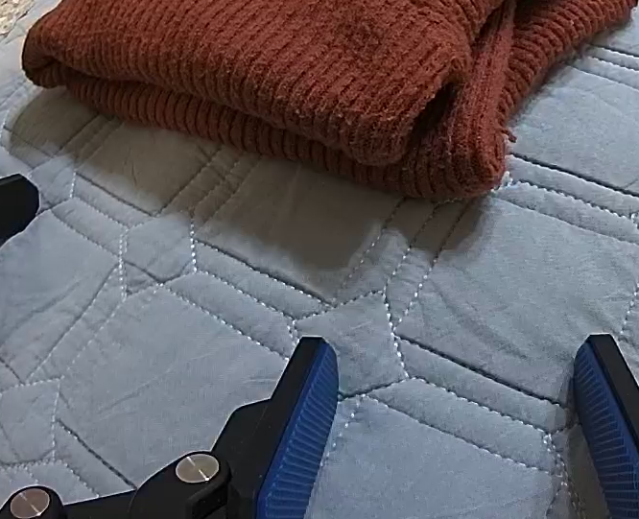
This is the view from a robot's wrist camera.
the spot at [466, 228] depth (from camera) (centimetres): 14.1
shallower of the spot at [320, 387] and the sweater at [320, 11]: spot at [320, 387]
the spot at [47, 167] compared to the spot at [399, 100], nearer: spot at [399, 100]
the spot at [348, 168] depth estimate (centimetres): 15.2
